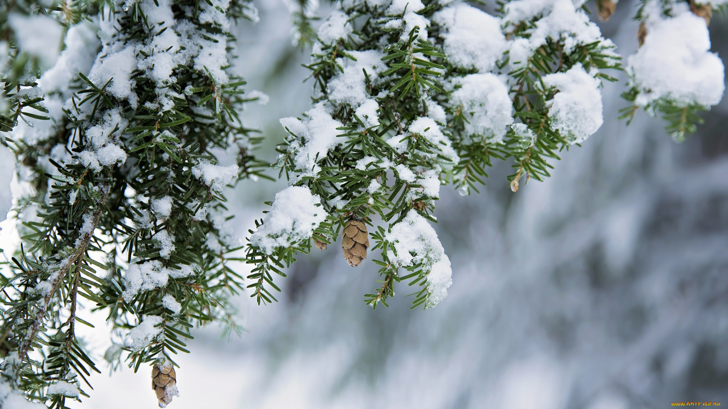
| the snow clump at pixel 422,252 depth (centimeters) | 19 |
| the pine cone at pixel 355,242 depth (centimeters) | 19 |
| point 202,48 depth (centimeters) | 22 |
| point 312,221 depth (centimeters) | 18 |
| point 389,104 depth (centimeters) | 22 |
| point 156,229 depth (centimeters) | 21 |
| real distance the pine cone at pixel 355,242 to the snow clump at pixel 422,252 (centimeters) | 3 |
